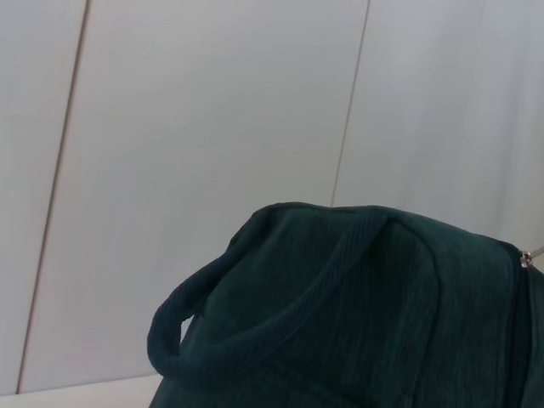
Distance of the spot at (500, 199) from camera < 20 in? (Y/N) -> N
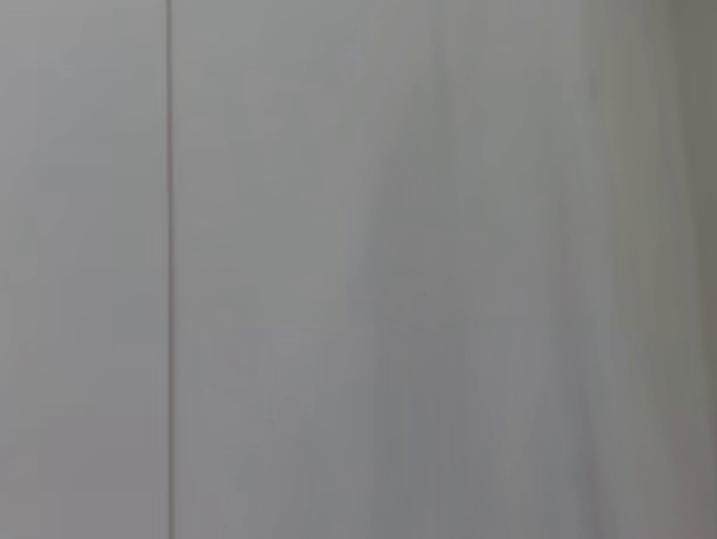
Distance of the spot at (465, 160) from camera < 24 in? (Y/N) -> N
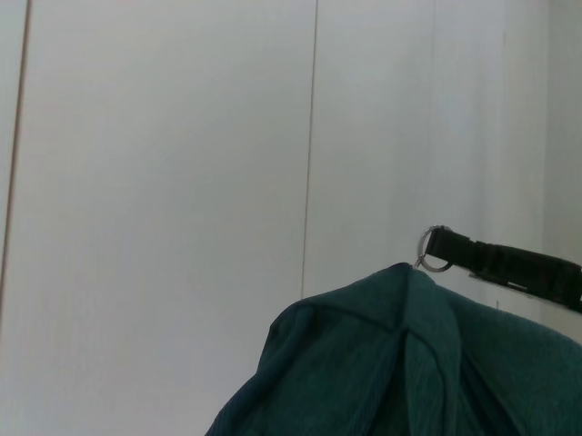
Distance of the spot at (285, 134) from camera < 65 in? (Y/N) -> Y
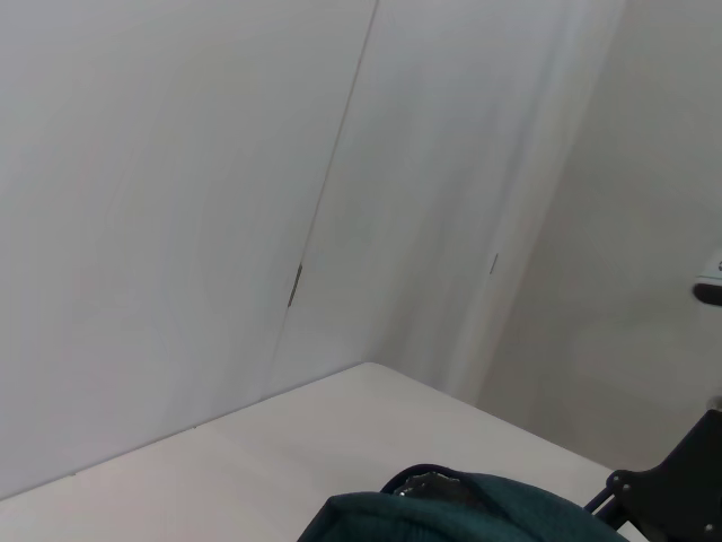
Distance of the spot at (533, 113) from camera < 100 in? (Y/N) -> Y
